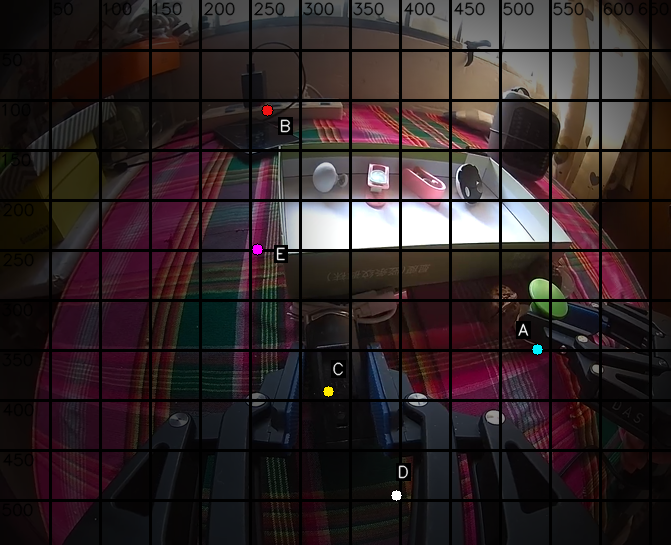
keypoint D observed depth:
8.6 cm
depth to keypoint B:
34.5 cm
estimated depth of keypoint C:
9.9 cm
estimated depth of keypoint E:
17.3 cm
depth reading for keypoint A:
13.3 cm
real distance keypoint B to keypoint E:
32.1 cm
